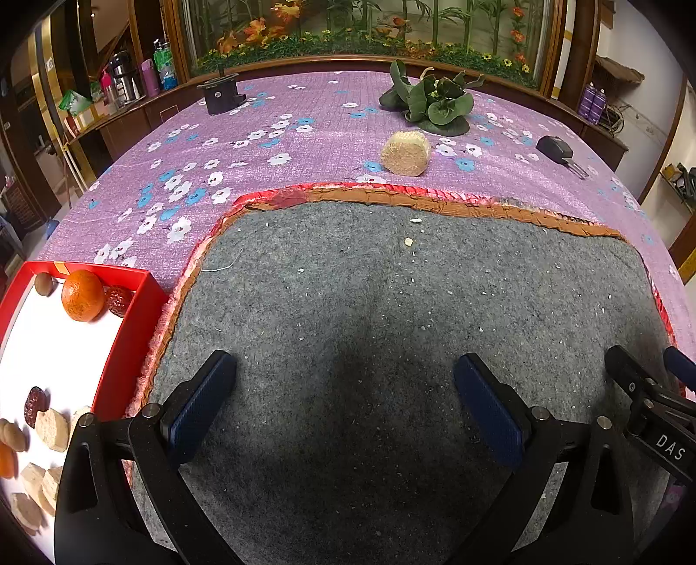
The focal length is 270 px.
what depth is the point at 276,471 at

About 3.3 in.

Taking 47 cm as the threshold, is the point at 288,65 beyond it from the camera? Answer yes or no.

yes

